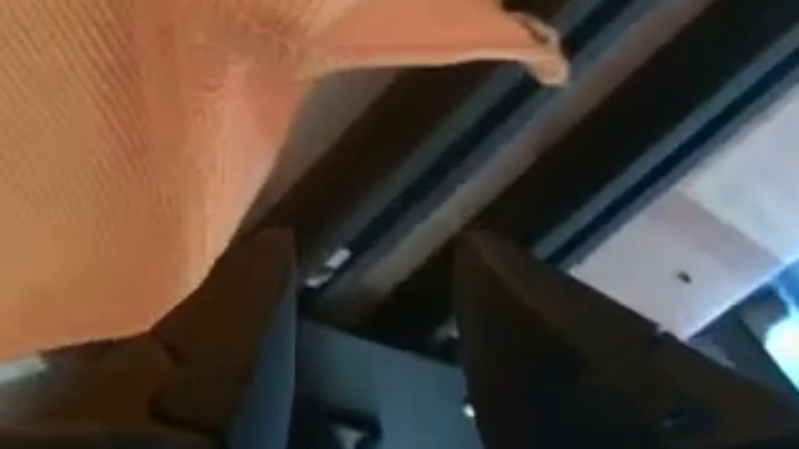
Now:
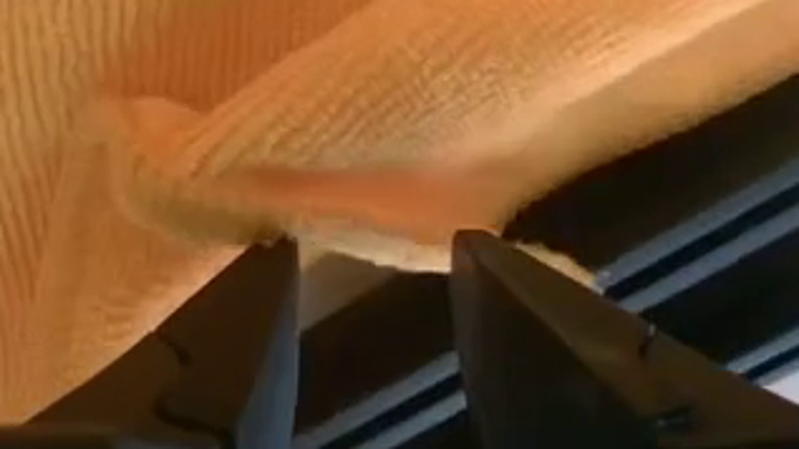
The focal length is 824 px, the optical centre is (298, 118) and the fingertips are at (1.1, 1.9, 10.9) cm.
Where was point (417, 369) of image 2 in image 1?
[475, 89]
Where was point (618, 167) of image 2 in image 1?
out of view
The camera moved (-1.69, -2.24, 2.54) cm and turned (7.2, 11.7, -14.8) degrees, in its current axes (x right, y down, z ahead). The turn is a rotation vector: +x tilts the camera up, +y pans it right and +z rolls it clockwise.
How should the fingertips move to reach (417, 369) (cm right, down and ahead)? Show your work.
In image 1: (475, 89)
Lens distortion: small
With the camera's turn undone = (475, 89) rotated by (-7.2, -11.7, 14.8) degrees = (294, 216)
Disparity in y = 216 - 369 = -153 px
Pixels from centre = 216 - 118 = 98 px
Depth = (focal length · move down - pixels from centre · move ahead) / disparity = (824 · (-2.24) - 98 · 2.54) / (-153) = (-1845.76 - 248.92) / (-153) = -2094.68 / (-153) = 13.7 cm
Right of the camera = (x - centre x) · depth / focal length = (417 - 298) · 13.7 / 824 = 2.0 cm
Down from the camera = (y - centre y) · depth / focal length = (369 - 118) · 13.7 / 824 = 4.2 cm
Offset = (right, down, depth) - fingertips = (2.0, 4.2, 13.7) - (1.1, 1.9, 10.9) = (0.9, 2.3, 2.8) cm
Would the fingertips close on that exact spot? no
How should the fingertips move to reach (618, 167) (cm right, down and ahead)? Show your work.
In image 1: out of view, so can't triangulate
Estimated depth ≈ 14.2 cm
Right of the camera = (x - centre x) · depth / focal length = (618 - 298) · 14.2 / 824 = 5.5 cm
Down from the camera = (y - centre y) · depth / focal length = (167 - 118) · 14.2 / 824 = 0.8 cm
Offset = (right, down, depth) - fingertips = (5.5, 0.8, 14.2) - (1.1, 1.9, 10.9) = (4.4, -1.1, 3.3) cm
Would the fingertips close on that exact spot? no
